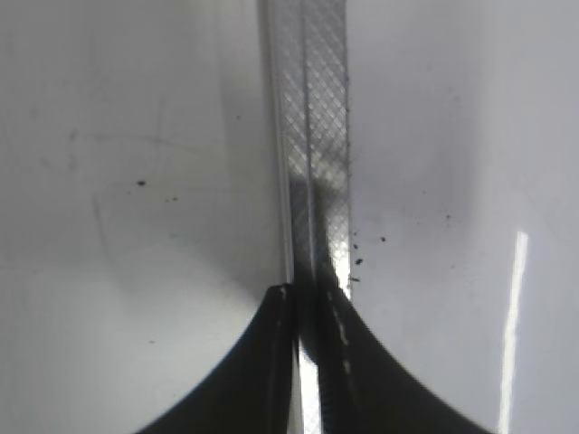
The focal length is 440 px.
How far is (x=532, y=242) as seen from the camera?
0.424 ft

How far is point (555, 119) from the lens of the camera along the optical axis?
11.9cm

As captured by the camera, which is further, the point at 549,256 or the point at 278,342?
the point at 549,256

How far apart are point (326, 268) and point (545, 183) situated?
65mm

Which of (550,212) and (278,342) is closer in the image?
(278,342)

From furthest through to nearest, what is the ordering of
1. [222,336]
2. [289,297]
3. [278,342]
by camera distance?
[222,336], [289,297], [278,342]

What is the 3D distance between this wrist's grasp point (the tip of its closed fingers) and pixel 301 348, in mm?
8

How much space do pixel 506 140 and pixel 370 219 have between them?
0.04 metres

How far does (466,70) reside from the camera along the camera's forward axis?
0.11 m

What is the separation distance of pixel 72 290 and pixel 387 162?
90 millimetres

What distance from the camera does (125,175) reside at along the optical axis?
112mm

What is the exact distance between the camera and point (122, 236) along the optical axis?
0.384 feet

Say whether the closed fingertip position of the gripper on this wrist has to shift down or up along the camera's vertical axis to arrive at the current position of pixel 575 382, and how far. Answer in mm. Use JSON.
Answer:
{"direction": "down", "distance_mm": 24}

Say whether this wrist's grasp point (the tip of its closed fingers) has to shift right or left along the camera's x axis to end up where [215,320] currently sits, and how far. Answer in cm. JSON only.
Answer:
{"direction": "left", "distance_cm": 2.4}

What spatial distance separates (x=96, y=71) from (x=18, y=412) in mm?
99

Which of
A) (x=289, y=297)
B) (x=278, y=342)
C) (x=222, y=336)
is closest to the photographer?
(x=278, y=342)

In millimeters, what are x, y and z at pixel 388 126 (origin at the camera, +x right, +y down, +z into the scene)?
(25, -19, 113)

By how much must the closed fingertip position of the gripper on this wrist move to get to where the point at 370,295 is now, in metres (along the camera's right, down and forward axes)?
(0.020, -0.009, 0.007)

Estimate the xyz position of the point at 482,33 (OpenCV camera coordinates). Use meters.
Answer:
(0.047, -0.041, 0.110)

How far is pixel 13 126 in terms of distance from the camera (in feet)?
0.35

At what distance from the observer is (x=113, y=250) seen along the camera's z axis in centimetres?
11.8

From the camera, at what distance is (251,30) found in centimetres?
10.6

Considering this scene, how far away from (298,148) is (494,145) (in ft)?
0.17

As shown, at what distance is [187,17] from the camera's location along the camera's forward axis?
10.3 centimetres

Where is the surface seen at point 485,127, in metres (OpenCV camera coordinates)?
(0.051, -0.019, 0.117)

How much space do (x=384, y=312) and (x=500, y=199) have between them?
4.5 cm

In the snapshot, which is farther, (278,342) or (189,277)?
(189,277)
